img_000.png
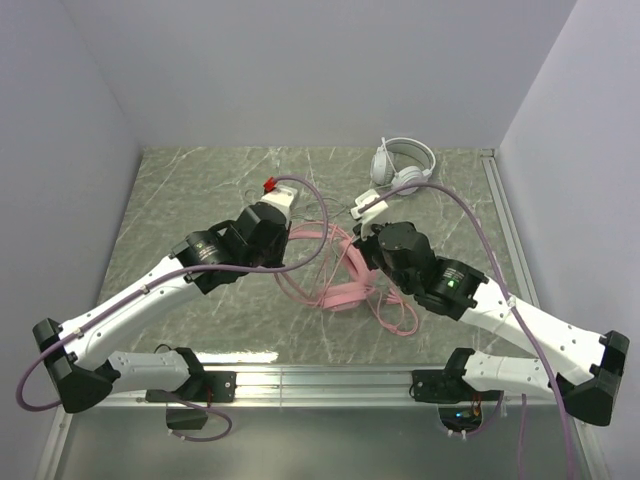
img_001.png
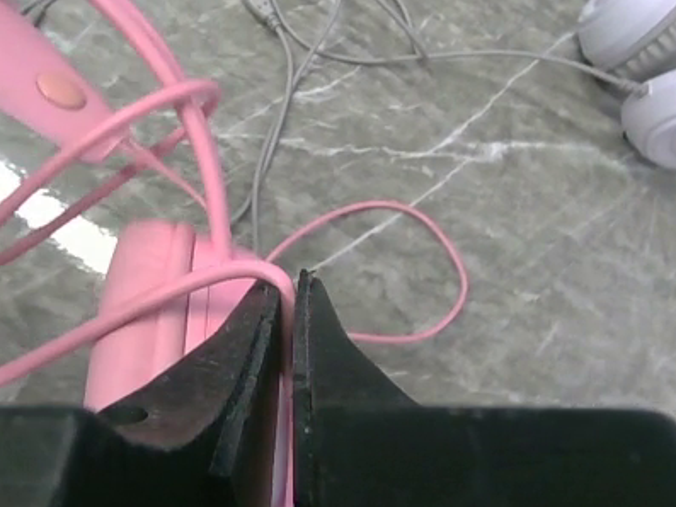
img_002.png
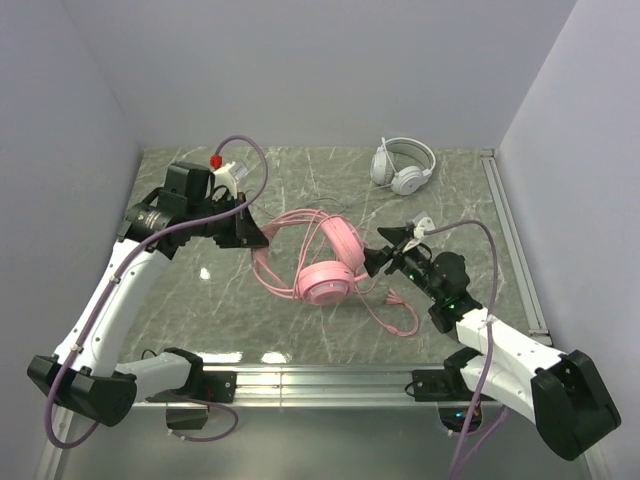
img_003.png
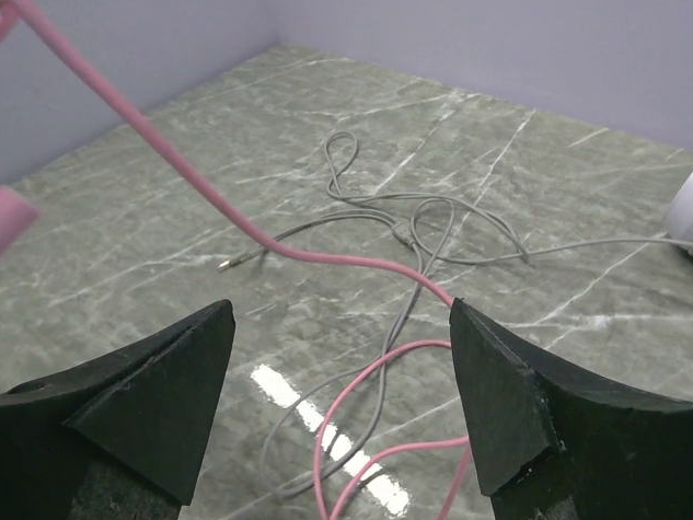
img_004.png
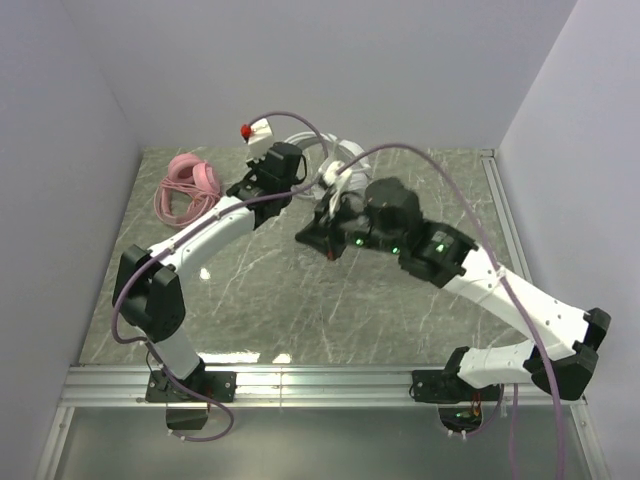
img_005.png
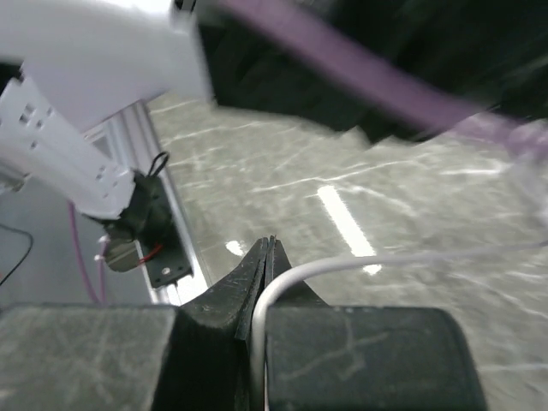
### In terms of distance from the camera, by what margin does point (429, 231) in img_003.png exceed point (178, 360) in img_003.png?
0.335 meters

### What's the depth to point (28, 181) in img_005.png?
0.685 meters

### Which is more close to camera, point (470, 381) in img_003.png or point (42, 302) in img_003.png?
point (470, 381) in img_003.png

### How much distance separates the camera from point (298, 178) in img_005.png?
0.549 meters

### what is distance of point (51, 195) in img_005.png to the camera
0.655 meters

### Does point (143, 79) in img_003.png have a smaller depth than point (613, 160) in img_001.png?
no

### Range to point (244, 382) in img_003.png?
0.357 meters

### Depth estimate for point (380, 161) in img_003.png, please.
0.536 meters

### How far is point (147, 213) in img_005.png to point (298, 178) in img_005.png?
0.236 meters

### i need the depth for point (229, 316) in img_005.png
0.066 meters

